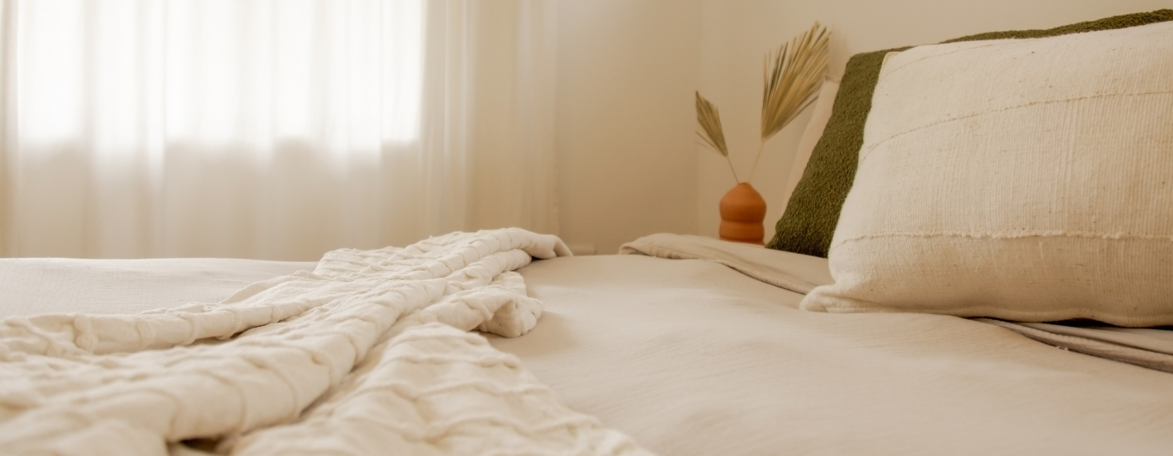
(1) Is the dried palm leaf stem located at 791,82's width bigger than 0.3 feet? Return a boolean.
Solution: True
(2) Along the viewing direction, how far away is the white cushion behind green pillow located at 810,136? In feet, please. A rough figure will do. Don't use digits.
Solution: Seven feet.
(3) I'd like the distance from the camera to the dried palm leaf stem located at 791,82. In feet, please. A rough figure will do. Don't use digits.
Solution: Nine feet.
